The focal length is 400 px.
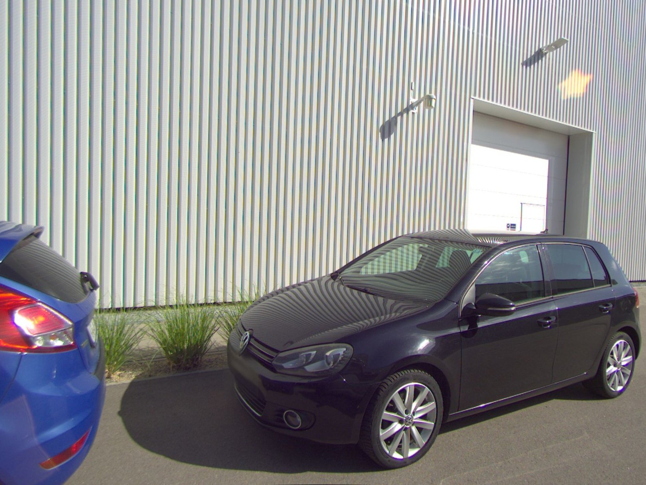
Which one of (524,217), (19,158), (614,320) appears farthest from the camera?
(524,217)

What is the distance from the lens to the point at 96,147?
18.4ft

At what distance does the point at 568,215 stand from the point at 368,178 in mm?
7769

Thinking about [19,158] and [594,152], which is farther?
[594,152]

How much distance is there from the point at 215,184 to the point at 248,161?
0.69 meters

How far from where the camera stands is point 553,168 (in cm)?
1196

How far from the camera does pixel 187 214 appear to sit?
6189 mm

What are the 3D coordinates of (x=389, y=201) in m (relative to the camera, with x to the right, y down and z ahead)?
(1.36, -0.80, 8.12)

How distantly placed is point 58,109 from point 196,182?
1.99 m

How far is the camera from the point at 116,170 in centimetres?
568

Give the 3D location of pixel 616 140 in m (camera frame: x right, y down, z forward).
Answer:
(9.12, -3.04, 12.39)

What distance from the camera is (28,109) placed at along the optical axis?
518cm

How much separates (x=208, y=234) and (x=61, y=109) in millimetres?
2524

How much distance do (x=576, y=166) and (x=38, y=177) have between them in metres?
13.2

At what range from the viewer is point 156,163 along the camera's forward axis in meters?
5.94

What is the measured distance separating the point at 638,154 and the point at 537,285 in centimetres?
1342

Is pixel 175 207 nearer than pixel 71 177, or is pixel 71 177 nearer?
pixel 71 177

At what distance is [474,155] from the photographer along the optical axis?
10.3 meters

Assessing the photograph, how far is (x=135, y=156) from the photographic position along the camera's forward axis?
19.0 feet

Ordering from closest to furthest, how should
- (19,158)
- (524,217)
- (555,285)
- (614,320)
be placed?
(555,285), (614,320), (19,158), (524,217)

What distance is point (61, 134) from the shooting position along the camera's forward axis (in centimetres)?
535

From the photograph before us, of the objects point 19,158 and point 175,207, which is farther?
point 175,207

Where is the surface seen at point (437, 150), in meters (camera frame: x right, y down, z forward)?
(2.51, -1.94, 8.73)
